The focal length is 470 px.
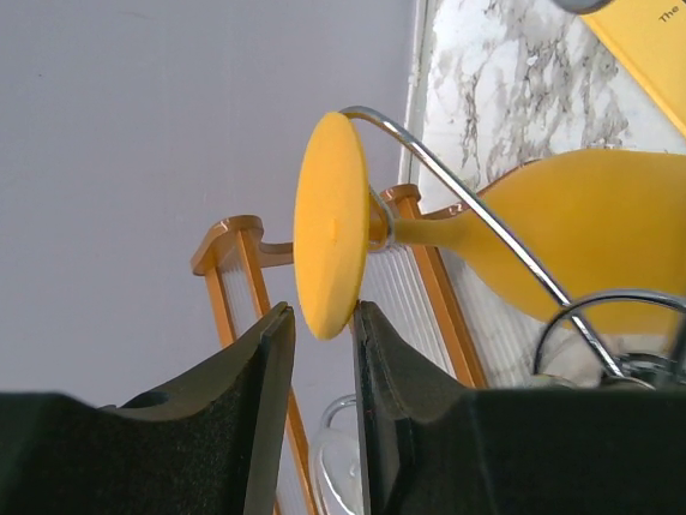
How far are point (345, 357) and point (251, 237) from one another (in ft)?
1.12

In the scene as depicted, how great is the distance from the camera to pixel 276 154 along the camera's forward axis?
21.18 inches

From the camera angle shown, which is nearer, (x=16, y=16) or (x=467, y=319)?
(x=16, y=16)

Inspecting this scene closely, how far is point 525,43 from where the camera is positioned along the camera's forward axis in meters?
0.46

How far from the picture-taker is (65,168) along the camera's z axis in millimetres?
425

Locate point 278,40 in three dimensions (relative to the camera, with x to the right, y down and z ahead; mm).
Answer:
(-69, -234, 504)

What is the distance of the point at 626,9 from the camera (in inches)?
14.45

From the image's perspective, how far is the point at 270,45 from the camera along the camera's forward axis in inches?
19.69

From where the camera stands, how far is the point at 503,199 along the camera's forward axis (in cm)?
19.7

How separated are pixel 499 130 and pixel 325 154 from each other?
39.0 cm

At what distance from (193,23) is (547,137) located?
36.1cm

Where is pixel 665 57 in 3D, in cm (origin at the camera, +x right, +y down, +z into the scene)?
(24.4, -15.2, 34.9)

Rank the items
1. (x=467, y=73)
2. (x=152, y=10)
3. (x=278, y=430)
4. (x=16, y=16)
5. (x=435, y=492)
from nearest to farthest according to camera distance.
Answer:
(x=435, y=492) < (x=278, y=430) < (x=16, y=16) < (x=152, y=10) < (x=467, y=73)

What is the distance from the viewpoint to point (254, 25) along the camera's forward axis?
0.49 m

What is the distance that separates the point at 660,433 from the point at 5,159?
1.605 feet

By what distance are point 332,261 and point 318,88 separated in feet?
1.45

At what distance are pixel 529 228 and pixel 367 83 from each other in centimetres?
44.5

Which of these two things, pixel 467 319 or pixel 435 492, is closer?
pixel 435 492

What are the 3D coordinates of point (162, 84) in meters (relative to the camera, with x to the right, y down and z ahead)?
(-0.174, -0.167, 0.452)

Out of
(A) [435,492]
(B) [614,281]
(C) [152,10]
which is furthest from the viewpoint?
(C) [152,10]

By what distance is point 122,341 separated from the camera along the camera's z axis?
1.618ft

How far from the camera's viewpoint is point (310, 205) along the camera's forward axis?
17.3cm

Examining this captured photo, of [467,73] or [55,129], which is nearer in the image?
[55,129]
